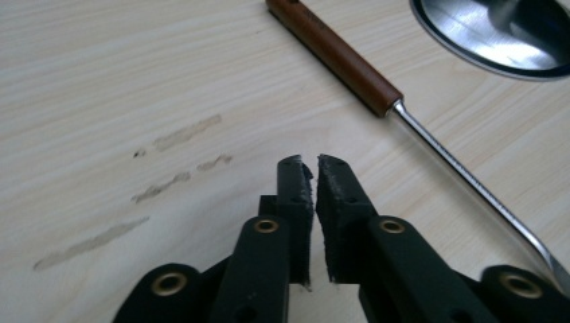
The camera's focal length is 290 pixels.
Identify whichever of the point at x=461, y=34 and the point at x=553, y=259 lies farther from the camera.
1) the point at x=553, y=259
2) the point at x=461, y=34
2
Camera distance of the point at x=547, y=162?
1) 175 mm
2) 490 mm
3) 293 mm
1
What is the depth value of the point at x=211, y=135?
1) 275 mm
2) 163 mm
2
